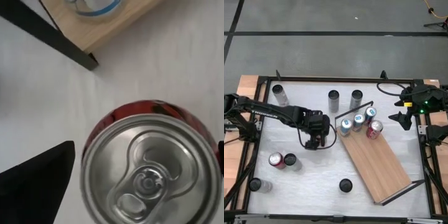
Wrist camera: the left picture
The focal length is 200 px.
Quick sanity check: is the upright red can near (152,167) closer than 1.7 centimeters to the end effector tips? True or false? False.
